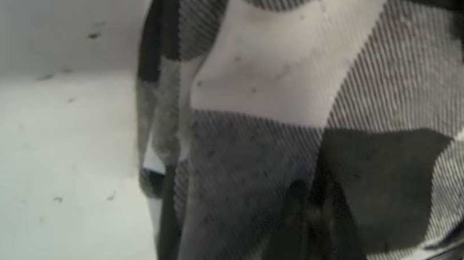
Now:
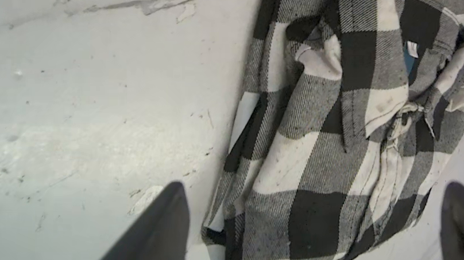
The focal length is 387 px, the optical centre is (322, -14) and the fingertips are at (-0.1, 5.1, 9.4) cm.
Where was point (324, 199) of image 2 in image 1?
[393, 143]
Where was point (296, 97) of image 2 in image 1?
out of view
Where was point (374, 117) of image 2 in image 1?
out of view
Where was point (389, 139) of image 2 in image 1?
out of view
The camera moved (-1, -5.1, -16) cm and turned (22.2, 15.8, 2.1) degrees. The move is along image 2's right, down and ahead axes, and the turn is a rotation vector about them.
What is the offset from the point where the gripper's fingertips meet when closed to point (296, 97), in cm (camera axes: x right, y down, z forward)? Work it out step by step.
Match in image 1: out of view, so can't triangulate
Depth ≈ 20.9 cm
Right of the camera ≈ -1.4 cm
Down from the camera ≈ 5.6 cm
From the fingertips = (right, down, depth) - fingertips = (-1.4, 5.6, 20.9) - (-0.1, 5.1, 9.4) = (-1.3, 0.5, 11.5) cm
Is that point where the fingertips would close? no
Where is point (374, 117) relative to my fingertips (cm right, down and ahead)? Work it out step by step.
Match in image 1: out of view, so can't triangulate
Depth ≈ 24.2 cm
Right of the camera ≈ 3.2 cm
Down from the camera ≈ 7.7 cm
From the fingertips = (right, down, depth) - fingertips = (3.2, 7.7, 24.2) - (-0.1, 5.1, 9.4) = (3.3, 2.6, 14.8) cm
Is that point where the fingertips would close? no
